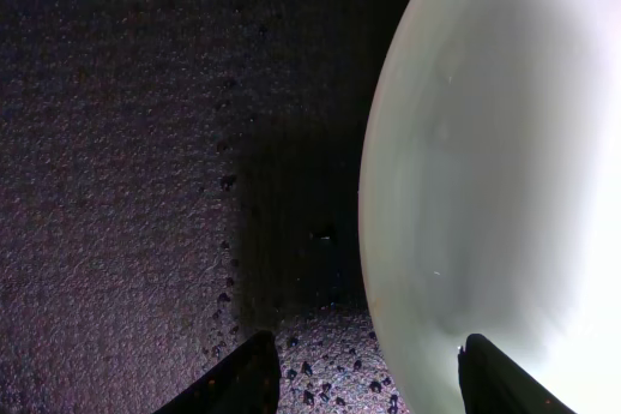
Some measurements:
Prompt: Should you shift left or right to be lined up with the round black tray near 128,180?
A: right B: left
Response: B

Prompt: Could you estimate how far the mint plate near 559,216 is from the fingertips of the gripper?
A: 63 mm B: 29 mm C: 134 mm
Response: A

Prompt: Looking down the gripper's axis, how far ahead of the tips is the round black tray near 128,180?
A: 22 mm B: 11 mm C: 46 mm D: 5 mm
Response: A

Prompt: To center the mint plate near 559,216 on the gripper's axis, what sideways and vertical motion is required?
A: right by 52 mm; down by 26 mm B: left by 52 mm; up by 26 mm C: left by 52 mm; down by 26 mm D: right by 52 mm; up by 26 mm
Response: D

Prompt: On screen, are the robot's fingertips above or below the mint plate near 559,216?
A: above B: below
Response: B

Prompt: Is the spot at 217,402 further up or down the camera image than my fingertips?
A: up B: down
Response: B

